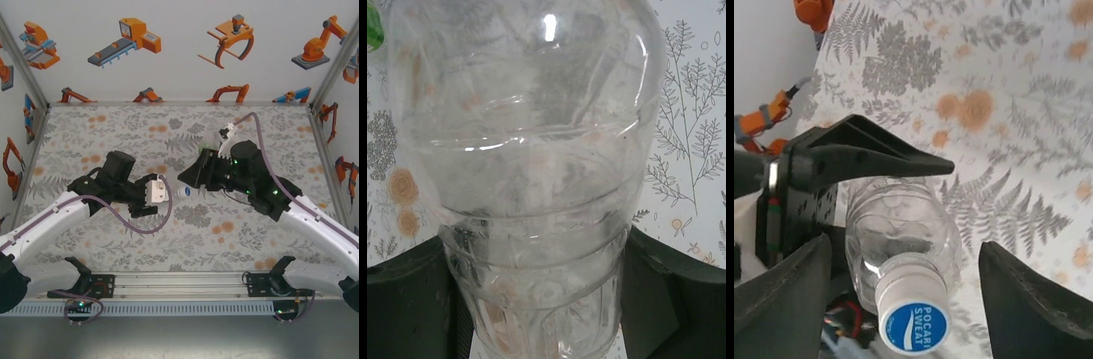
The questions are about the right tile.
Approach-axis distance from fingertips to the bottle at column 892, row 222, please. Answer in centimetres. I'd say 4 cm.
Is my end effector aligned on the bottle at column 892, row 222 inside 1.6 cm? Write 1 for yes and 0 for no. 0
